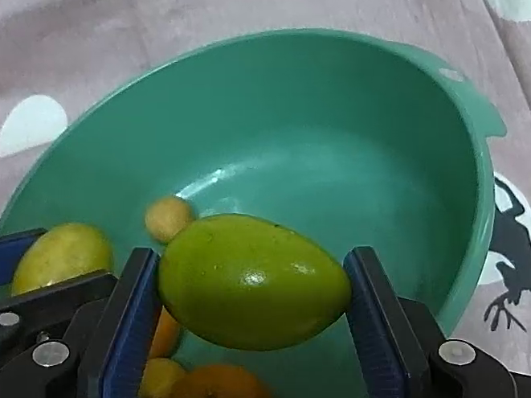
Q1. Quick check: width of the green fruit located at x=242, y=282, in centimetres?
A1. 4 centimetres

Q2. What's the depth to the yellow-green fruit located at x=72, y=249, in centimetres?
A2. 16 centimetres

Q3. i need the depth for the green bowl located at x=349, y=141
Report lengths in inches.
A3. 10 inches

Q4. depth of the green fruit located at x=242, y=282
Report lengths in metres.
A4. 0.10 metres

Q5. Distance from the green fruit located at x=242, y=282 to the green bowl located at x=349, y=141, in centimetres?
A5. 16 centimetres

